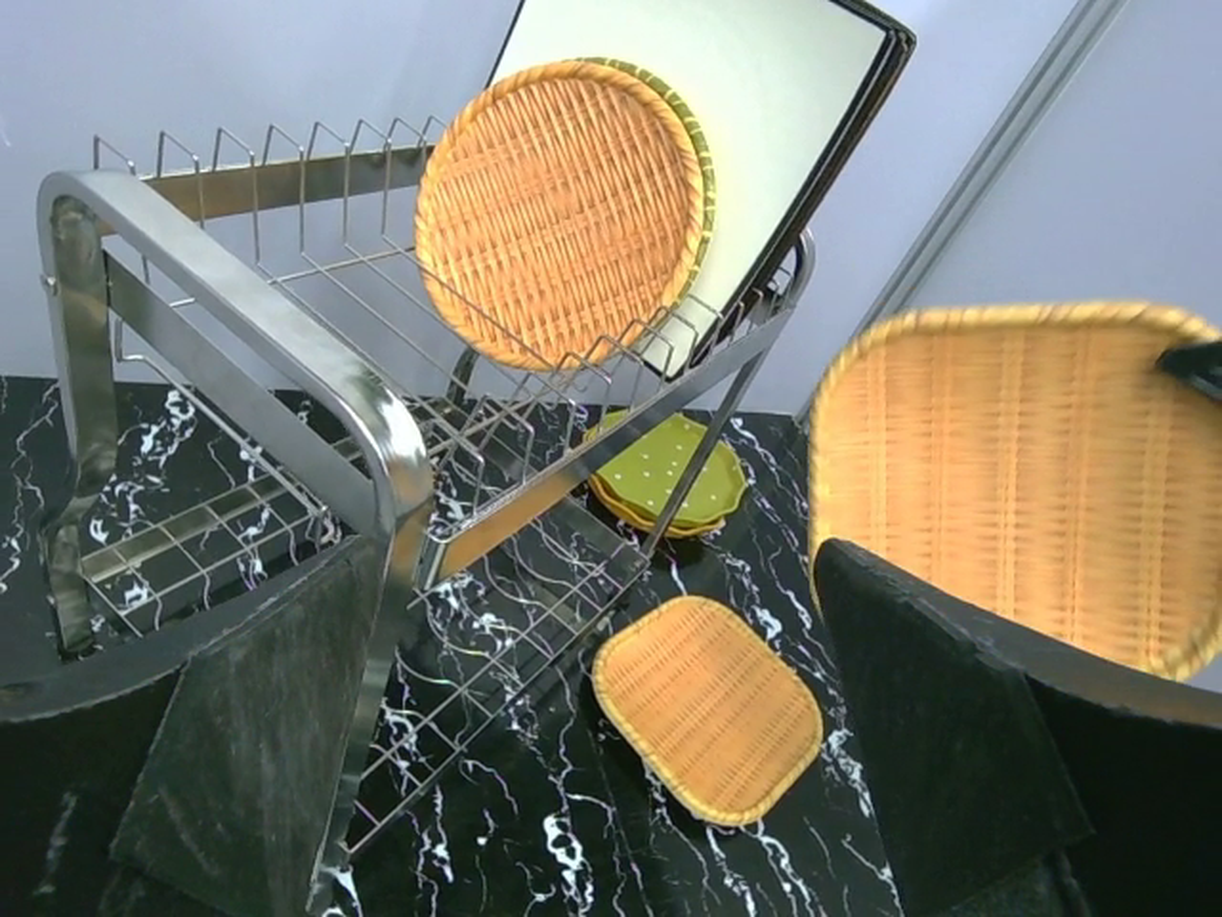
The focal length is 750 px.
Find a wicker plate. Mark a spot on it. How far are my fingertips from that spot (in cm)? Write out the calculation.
Where the fingertips would meet: at (604, 562), depth ≈ 14.9 cm
Wicker plate: at (562, 230), depth ≈ 44.4 cm
Ahead = object depth - fingertip depth = 44.4 - 14.9 = 29.5 cm
Right of the fingertips ≈ -2.9 cm
Down from the fingertips ≈ -16.0 cm
Straight-line distance = √(ahead² + right² + down²) = √(29.5² + (-2.9)² + (-16.0)²) = 33.7 cm
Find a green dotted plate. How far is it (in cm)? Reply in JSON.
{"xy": [642, 476], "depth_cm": 87.9}
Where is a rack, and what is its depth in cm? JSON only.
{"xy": [176, 243], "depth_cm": 25.0}
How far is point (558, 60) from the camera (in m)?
0.450
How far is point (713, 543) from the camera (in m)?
0.879
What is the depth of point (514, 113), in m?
0.441
